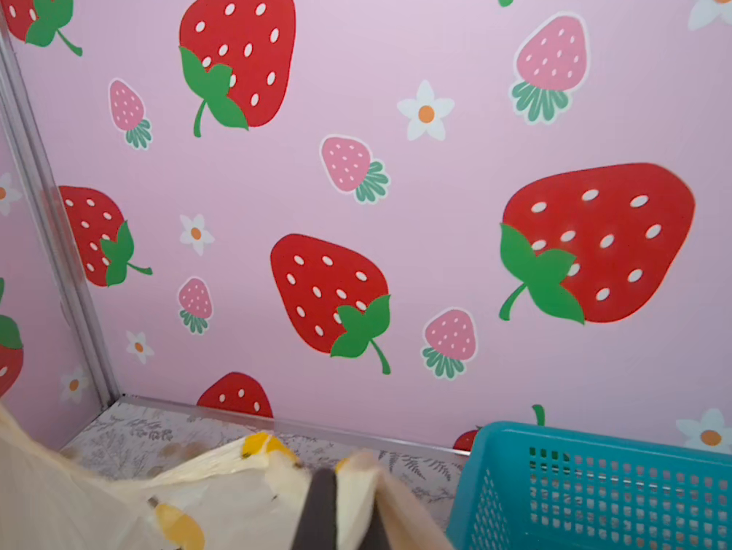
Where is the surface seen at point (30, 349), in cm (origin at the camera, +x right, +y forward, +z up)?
(-55.8, 80.0, -11.3)

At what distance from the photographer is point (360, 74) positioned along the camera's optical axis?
54.9 centimetres

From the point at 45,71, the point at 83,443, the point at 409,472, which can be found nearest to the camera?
the point at 409,472

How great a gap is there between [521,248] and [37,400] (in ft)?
2.624

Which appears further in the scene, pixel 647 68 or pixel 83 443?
pixel 83 443

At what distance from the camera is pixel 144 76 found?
650mm

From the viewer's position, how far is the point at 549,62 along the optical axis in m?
0.480

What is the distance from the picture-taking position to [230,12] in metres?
0.573

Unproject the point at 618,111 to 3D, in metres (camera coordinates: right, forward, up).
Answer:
(0.246, 0.478, 0.152)

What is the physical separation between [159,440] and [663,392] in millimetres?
691

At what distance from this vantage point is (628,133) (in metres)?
0.483

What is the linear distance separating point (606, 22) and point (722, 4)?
0.089m

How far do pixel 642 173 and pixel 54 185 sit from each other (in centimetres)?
85.5

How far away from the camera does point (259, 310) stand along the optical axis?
74.2cm

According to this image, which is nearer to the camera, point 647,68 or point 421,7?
point 647,68

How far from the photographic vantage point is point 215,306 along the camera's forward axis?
30.39 inches

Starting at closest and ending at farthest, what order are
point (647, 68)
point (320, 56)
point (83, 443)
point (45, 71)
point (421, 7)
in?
point (647, 68) → point (421, 7) → point (320, 56) → point (45, 71) → point (83, 443)

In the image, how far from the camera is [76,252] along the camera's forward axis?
0.834 meters

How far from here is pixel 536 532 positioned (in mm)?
553

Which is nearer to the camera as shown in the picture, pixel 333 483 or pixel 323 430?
pixel 333 483

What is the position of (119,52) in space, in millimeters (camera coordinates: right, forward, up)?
(-350, 649, 296)

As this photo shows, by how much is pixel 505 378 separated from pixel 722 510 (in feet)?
0.748

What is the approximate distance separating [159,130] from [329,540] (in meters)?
0.710
